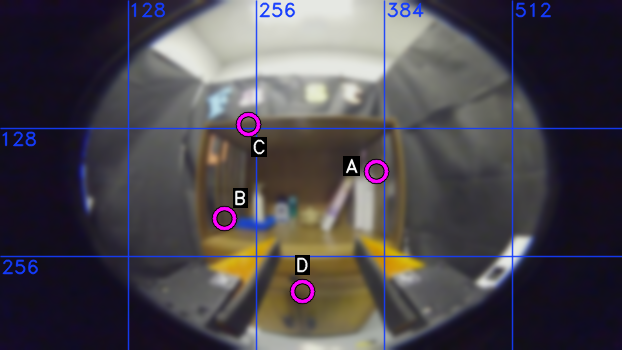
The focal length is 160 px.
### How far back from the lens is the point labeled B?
19.2 inches

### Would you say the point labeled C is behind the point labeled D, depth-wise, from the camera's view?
Yes

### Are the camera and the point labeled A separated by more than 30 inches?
No

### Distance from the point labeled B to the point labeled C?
15.4 inches

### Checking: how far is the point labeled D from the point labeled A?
19.6 inches

